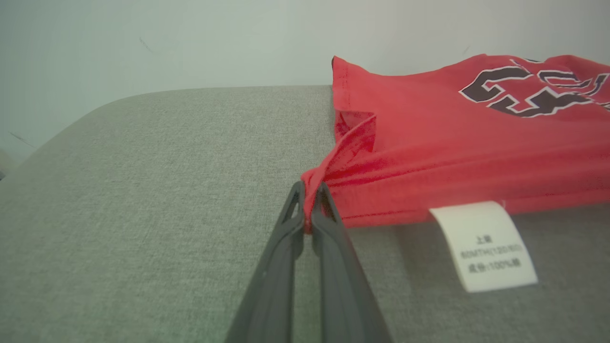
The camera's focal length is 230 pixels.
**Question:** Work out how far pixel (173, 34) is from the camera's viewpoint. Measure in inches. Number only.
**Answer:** 15.9

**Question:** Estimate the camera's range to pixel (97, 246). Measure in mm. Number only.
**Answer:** 130

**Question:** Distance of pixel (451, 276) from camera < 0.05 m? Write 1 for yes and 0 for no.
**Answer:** 0

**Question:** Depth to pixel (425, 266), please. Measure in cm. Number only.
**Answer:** 11.5

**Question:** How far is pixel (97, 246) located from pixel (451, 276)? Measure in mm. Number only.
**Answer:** 195

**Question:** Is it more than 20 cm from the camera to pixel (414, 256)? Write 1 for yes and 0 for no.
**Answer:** 0

